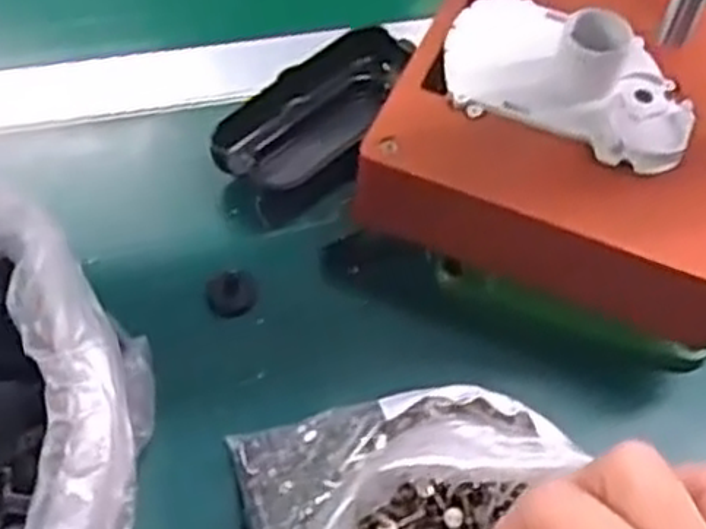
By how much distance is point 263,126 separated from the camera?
0.45m

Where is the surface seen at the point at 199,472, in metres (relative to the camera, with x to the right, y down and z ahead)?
(-0.059, 0.081, 0.380)

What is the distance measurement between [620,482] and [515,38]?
0.668ft

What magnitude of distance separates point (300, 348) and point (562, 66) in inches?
6.09

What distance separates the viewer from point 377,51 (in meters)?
0.47

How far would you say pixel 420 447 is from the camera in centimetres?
26.5

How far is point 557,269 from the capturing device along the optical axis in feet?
1.31

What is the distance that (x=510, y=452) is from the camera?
0.27 meters

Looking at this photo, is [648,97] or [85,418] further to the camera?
[648,97]

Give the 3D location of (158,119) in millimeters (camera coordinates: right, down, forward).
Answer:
(-95, -71, 477)

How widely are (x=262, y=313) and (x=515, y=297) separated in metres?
0.11

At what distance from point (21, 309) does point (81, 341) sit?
30mm

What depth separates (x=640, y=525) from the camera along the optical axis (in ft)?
0.81

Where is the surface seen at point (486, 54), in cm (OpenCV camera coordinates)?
(5.3, -8.4, 39.3)

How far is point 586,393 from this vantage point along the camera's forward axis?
0.41m

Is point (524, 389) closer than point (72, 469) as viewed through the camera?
No

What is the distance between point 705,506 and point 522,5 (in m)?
0.23

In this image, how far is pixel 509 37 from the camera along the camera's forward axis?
0.40 m

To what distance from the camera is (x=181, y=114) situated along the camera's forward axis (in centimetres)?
48.1

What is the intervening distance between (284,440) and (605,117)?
0.17 m

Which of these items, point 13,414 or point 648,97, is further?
point 648,97

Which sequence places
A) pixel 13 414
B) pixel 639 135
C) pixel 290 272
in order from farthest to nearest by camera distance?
pixel 290 272, pixel 639 135, pixel 13 414

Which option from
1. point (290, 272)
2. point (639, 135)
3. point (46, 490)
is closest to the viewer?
point (46, 490)
